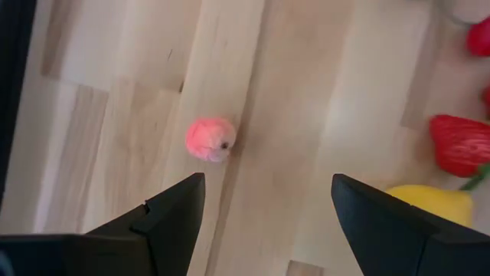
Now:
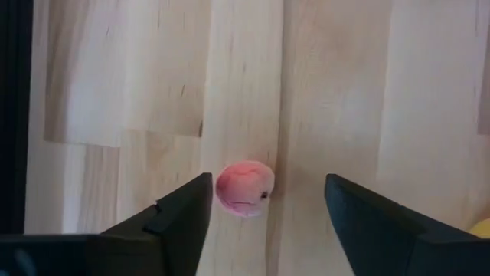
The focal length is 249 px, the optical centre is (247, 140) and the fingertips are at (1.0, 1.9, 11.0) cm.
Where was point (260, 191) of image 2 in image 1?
[222, 140]
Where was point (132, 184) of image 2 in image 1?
[115, 125]
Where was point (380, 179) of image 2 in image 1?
[321, 151]
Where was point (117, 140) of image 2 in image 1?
[108, 85]
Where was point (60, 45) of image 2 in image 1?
out of view
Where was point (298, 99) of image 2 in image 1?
[267, 74]
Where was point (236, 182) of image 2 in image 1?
[203, 131]
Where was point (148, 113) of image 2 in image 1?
[138, 67]
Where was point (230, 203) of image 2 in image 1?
[196, 147]
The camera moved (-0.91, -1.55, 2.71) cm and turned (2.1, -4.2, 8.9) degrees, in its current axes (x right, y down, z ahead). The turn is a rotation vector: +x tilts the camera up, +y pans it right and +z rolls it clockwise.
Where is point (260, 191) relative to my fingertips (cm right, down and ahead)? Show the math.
Same point in image 1: (222, 140)
Lens distortion: small
Without the rotation = (222, 140) rotated by (-2.1, 4.2, -8.9) degrees = (241, 152)
Shift in y = 152 - 191 = -39 px
Pixels from centre = 152 - 140 = 12 px
Depth = (focal length * move down - pixels from centre * move ahead) / shift = (249 * (-1.55) - 12 * 2.71) / (-39) = (-385.95 - 32.52) / (-39) = -418.47 / (-39) = 10.7 cm
Right of the camera = (x - centre x) * depth / focal length = (260 - 247) * 10.7 / 249 = 0.6 cm
Down from the camera = (y - centre y) * depth / focal length = (191 - 140) * 10.7 / 249 = 2.2 cm
Offset = (right, down, depth) - fingertips = (0.6, 2.2, 10.7) - (1.0, 1.9, 11.0) = (-0.4, 0.3, -0.3) cm
Between the fingers? yes
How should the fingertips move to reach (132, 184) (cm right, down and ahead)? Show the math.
Same point in image 1: (115, 125)
Lens distortion: small
Without the rotation = (115, 125) rotated by (-2.1, 4.2, -8.9) degrees = (137, 153)
Shift in y = 153 - 184 = -31 px
Pixels from centre = 153 - 140 = 13 px
Depth = (focal length * move down - pixels from centre * move ahead) / shift = (249 * (-1.55) - 13 * 2.71) / (-31) = (-385.95 - 35.23) / (-31) = -421.18 / (-31) = 13.6 cm
Right of the camera = (x - centre x) * depth / focal length = (132 - 247) * 13.6 / 249 = -6.3 cm
Down from the camera = (y - centre y) * depth / focal length = (184 - 140) * 13.6 / 249 = 2.4 cm
Offset = (right, down, depth) - fingertips = (-6.3, 2.4, 13.6) - (1.0, 1.9, 11.0) = (-7.3, 0.5, 2.6) cm
Between the fingers? no
